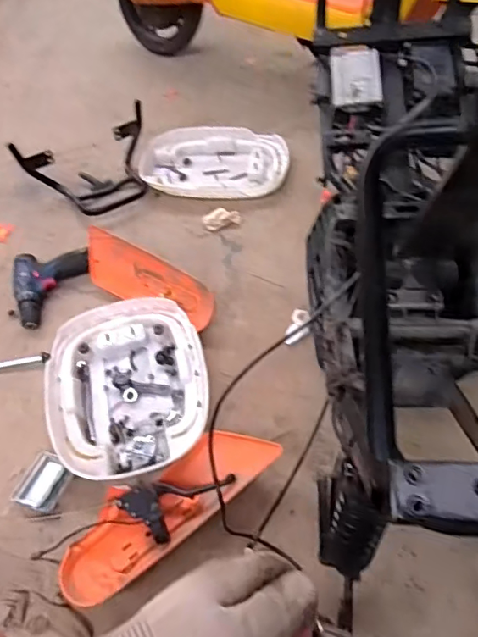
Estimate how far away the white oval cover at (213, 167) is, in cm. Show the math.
Edge pixels: (138, 162), (290, 162)
True span ≈ 40.0 cm
Apparent span = 290 - 138 = 152 px
Focal length ≈ 530 px
Distance = focal length × true span / apparent span = 530 × 40.0 / 152 = 139.5 cm
